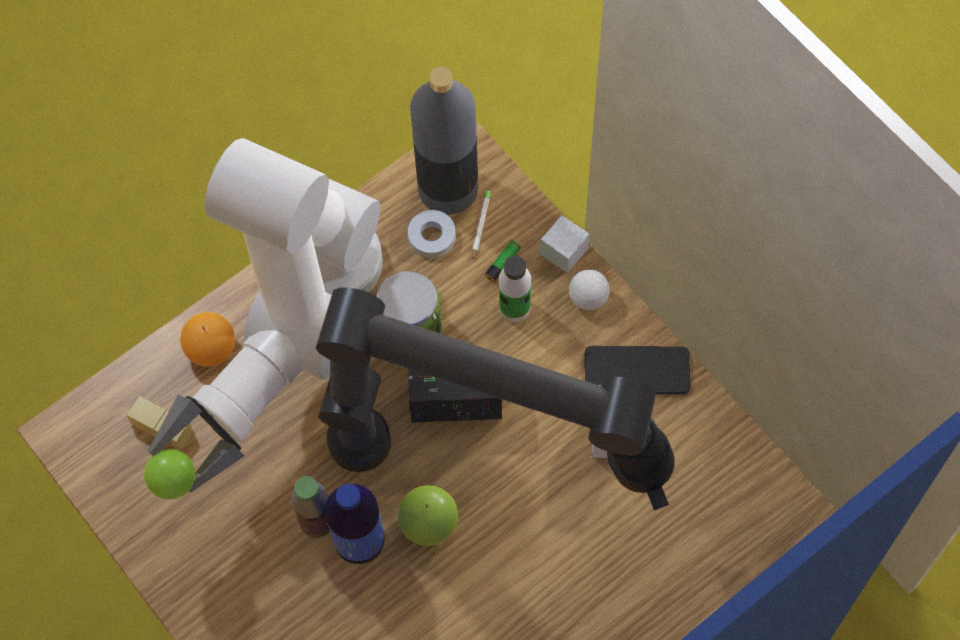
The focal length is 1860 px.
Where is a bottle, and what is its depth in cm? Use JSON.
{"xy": [445, 143], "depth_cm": 249.7}
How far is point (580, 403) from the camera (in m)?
2.136
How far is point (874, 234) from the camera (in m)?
2.552
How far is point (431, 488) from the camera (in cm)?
246.0
